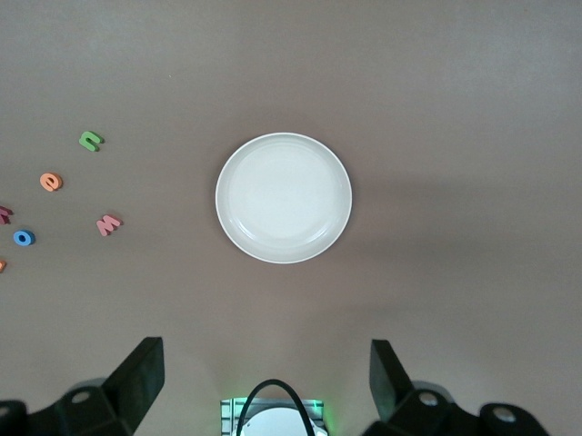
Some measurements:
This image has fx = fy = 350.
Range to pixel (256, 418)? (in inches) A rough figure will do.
26 inches
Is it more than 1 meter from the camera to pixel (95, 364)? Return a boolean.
false
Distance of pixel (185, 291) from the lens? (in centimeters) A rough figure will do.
58 centimeters
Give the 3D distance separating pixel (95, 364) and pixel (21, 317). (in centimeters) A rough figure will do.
15 centimeters
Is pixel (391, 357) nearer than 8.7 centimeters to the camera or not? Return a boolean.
false
